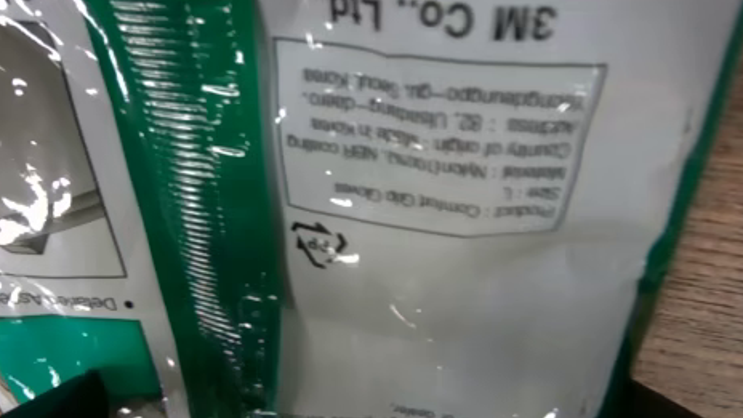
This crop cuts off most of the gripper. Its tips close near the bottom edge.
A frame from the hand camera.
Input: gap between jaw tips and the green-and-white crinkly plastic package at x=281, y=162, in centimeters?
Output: 4.9
